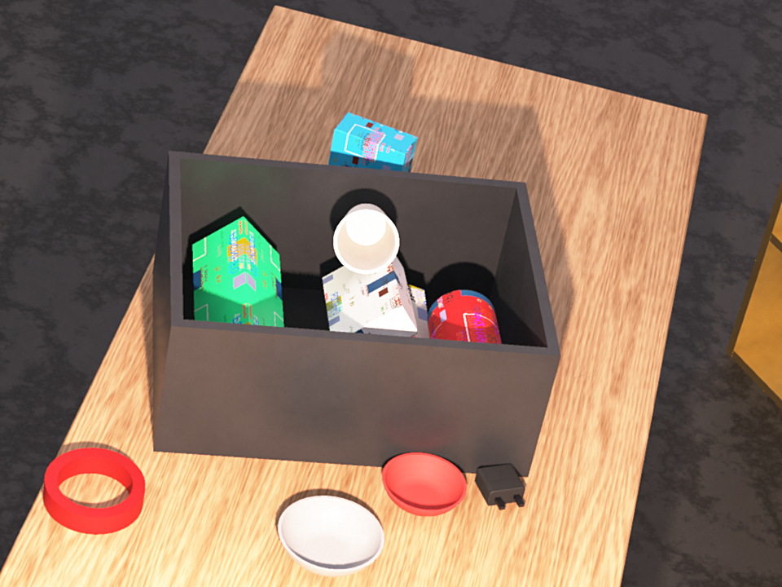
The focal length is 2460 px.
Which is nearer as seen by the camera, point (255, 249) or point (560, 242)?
point (255, 249)

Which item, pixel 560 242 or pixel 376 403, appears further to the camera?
pixel 560 242

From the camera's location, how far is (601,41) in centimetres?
461.4

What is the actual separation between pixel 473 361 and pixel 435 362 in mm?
39

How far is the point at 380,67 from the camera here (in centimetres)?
319.8

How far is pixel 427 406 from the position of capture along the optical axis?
8.349ft

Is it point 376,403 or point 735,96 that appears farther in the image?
point 735,96

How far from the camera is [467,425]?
8.417 ft

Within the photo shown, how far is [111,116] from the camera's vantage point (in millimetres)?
4161

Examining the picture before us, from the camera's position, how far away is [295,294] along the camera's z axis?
2.79m

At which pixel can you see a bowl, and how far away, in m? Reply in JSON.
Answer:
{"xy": [331, 536], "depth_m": 2.494}

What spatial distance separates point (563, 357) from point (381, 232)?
262 millimetres

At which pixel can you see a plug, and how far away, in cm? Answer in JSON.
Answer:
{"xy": [500, 486], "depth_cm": 256.9}

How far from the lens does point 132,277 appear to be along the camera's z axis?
383.3 cm

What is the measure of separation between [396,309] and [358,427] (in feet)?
0.44

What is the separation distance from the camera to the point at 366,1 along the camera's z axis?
180.67 inches

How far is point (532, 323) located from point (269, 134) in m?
0.57

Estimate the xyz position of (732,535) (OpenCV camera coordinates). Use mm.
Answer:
(500, 353, 3596)

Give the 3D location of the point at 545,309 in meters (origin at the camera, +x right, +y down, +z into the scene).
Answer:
(0.162, 0.017, 2.573)
